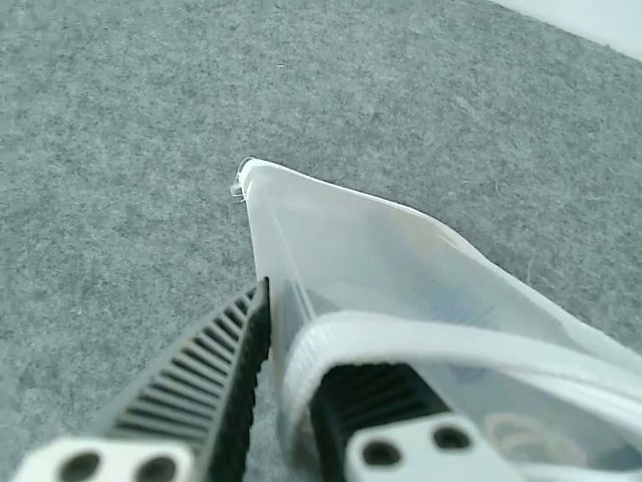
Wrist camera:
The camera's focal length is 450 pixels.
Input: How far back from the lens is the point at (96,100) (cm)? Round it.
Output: Maybe 30 centimeters.
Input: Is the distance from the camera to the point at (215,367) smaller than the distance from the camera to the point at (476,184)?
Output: Yes.
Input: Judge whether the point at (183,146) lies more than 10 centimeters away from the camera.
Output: Yes.
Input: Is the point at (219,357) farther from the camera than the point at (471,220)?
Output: No.
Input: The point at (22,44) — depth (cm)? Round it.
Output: Somewhere near 31 centimeters.
